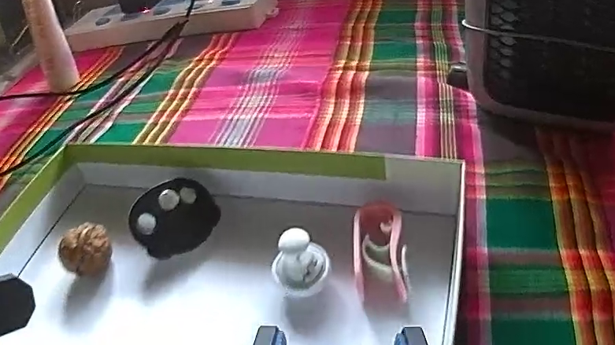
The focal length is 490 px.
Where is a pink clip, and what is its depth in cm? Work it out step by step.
Position in the image: (376, 229)
Edge pixels: (354, 254), (404, 251)
Span in the image = √((404 − 354)² + (254 − 251)²) = 50 px
Real span ≈ 2.2 cm
Depth = focal length × real span / span in the image = 490 × 2.2 / 50 = 21.6 cm
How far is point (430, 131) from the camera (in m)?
0.291
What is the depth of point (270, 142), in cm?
29.9
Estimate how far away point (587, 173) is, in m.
0.250
